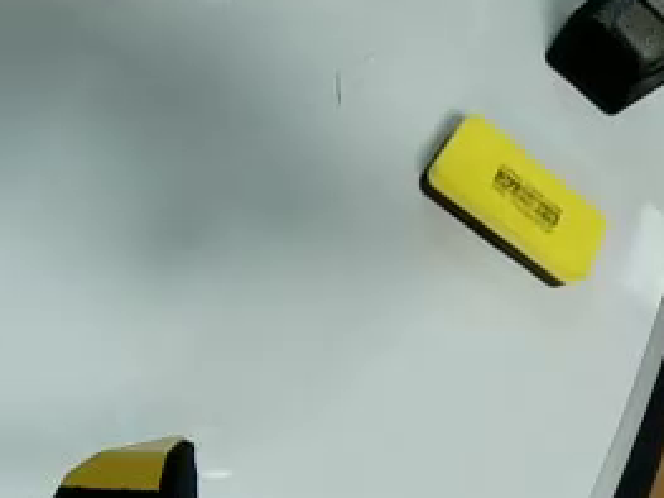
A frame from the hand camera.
<question>The surface at column 400, row 137 and the surface at column 246, row 461: which of them is farther from the lens?</question>
<answer>surface at column 400, row 137</answer>
<question>What's the z-distance of the surface at column 170, row 436 from the camera in inches? A rough figure will do.</question>
<answer>10</answer>
<question>Estimate how far the surface at column 89, row 102 lies from the surface at column 246, row 461 in the physical scene. Answer in inches. A rough figure will do.</question>
<answer>8</answer>
